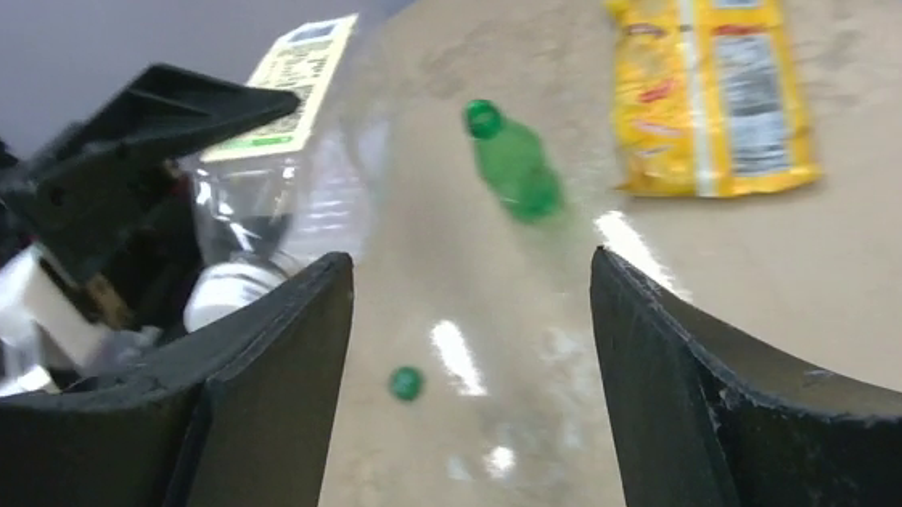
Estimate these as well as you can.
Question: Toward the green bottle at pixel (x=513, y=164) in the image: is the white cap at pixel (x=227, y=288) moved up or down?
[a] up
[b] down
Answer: [a]

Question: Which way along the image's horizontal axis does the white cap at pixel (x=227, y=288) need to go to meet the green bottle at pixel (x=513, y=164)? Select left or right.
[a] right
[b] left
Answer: [a]

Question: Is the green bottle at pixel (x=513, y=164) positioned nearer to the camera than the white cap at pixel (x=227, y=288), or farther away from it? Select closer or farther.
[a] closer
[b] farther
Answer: [b]

